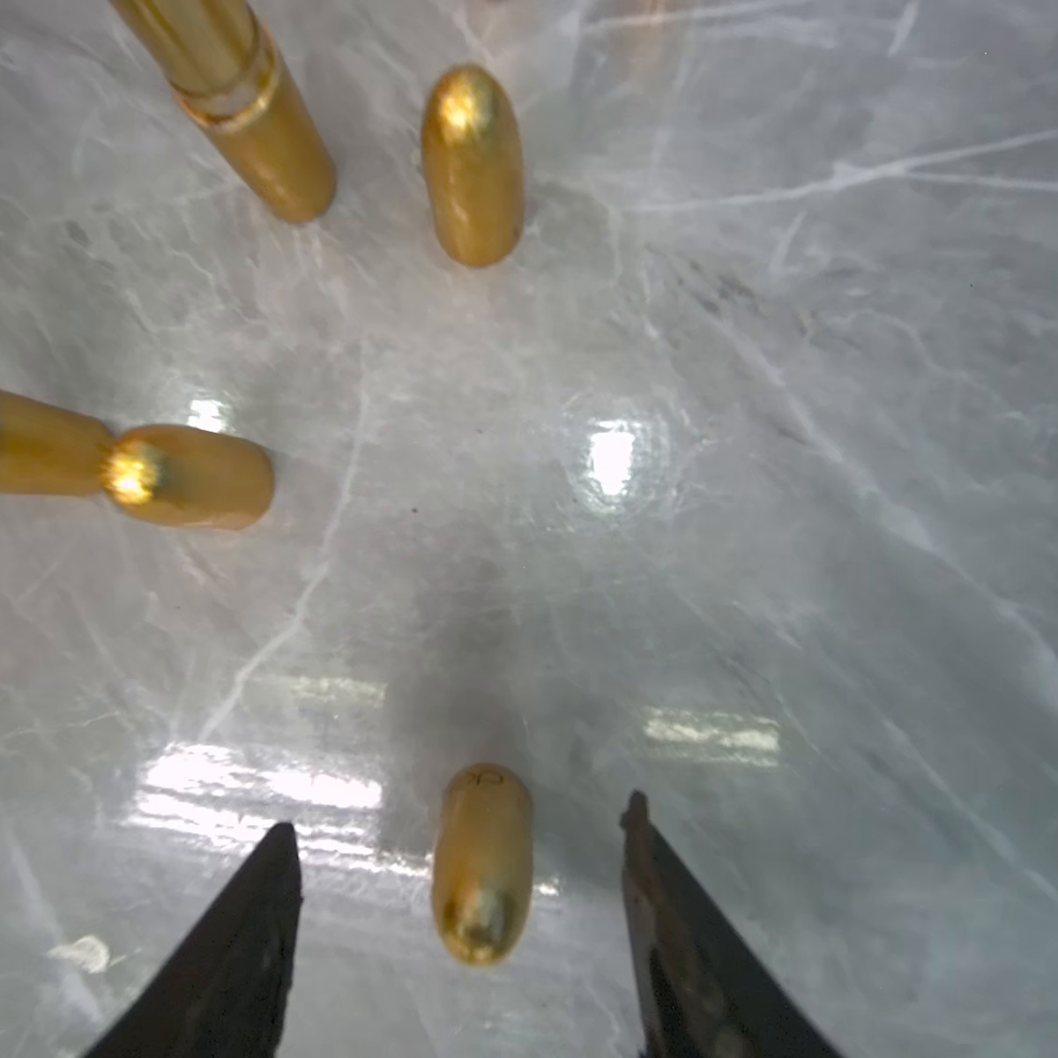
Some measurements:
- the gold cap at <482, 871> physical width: 1.7 centimetres
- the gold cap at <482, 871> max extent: 3.6 centimetres
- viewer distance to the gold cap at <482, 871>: 9.7 centimetres
